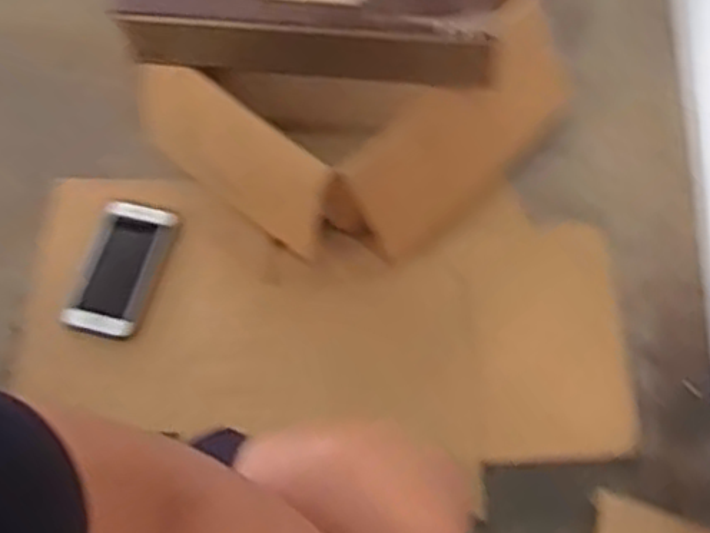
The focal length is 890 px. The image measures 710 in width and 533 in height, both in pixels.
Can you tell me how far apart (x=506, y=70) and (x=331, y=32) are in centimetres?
17.6

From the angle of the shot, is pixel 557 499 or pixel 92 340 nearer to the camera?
pixel 557 499

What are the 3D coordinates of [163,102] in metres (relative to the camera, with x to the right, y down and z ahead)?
(-0.224, -0.192, 1.056)

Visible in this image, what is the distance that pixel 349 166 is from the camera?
0.883 metres

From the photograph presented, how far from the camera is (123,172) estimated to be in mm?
1058

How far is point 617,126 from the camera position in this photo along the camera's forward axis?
103.8 centimetres

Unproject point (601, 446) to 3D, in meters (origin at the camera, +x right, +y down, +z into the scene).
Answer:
(0.245, 0.178, 0.878)

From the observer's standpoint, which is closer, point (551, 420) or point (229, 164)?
point (551, 420)

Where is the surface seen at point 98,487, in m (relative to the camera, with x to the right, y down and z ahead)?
(-0.100, 0.086, 0.353)

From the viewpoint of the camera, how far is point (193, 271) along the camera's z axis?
0.997m

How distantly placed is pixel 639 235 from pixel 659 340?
12.4cm

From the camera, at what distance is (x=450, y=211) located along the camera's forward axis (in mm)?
979

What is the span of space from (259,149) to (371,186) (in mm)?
169

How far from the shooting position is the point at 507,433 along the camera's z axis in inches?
35.35

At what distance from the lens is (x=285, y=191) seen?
3.270 ft

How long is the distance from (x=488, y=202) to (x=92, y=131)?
484mm

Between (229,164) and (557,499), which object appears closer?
(557,499)

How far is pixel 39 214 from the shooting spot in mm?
1072

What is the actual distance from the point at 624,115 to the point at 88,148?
0.640 metres

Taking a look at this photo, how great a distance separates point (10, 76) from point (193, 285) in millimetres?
395

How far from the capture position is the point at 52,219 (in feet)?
3.482
